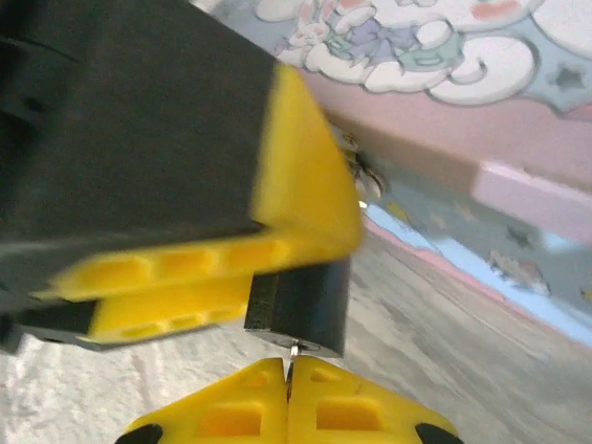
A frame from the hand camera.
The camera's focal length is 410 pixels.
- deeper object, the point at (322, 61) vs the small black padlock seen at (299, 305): point at (322, 61)
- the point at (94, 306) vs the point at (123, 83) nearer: point at (123, 83)
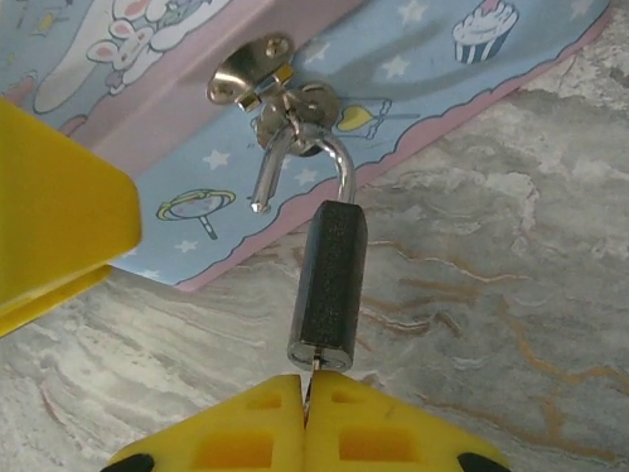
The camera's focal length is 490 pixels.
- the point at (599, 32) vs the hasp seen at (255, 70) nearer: hasp seen at (255, 70)
